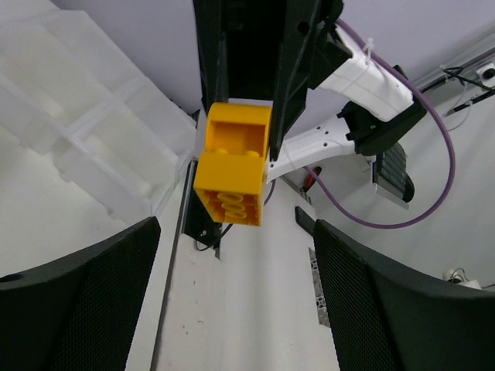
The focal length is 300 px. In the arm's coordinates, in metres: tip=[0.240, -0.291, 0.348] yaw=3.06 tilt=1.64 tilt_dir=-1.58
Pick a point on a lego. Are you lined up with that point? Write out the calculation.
Lego: pixel (240, 127)
Spot straight below the gripper: (3, 358)
Offset right in the image ~ -0.018 m, after correcting for the viewing angle (in raw pixels, the point is right of the landing spot)
Offset up in the image ~ 0.044 m
Image right, in the arm's axes = (cos(yaw), sin(yaw)) = (cos(3.06), sin(3.06)) = (-0.997, 0.082)
Image up, in the arm's axes = (-sin(yaw), cos(yaw)) = (-0.082, -0.997)
Move = offset right * image right + offset up * image up = -0.018 * (-0.997, 0.082) + 0.044 * (-0.082, -0.997) = (0.014, -0.045) m
Target = tip + move = (0.240, -0.291) + (0.014, -0.045) = (0.254, -0.336) m
Length of the move = sqrt(0.014**2 + (-0.045)**2) = 0.047 m
Lined up (within 0.02 m)? 0.047 >= 0.02, so no
